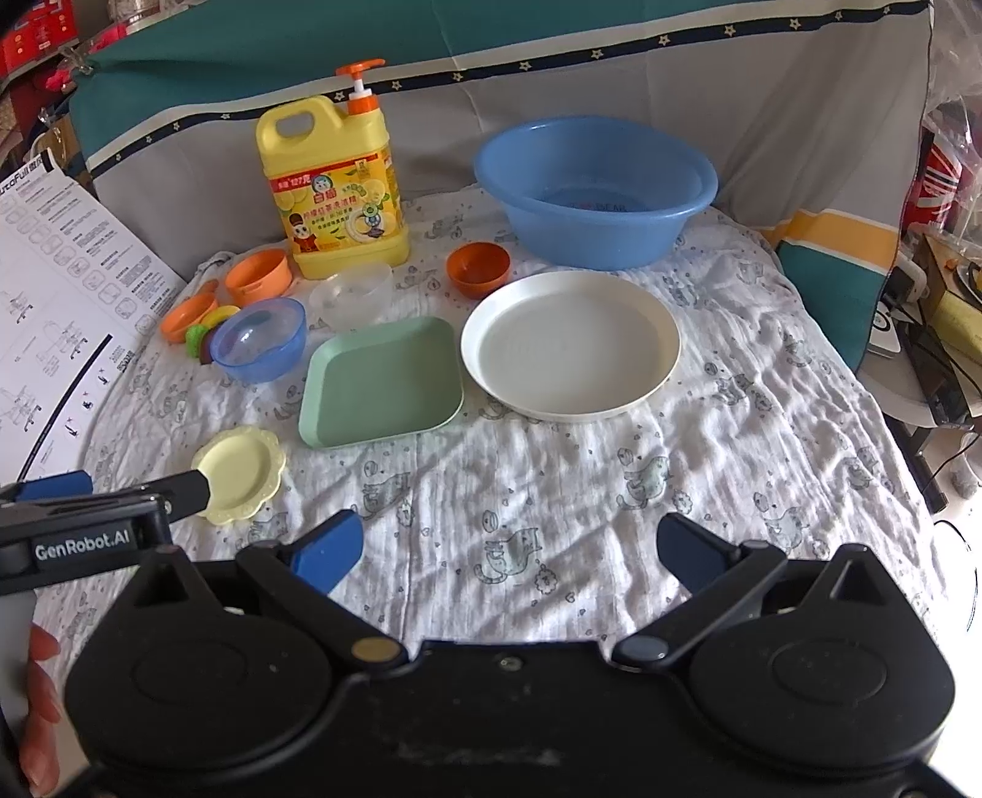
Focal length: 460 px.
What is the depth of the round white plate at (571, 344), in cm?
40.0
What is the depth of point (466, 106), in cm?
53.5
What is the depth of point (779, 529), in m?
0.266
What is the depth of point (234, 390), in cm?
41.3
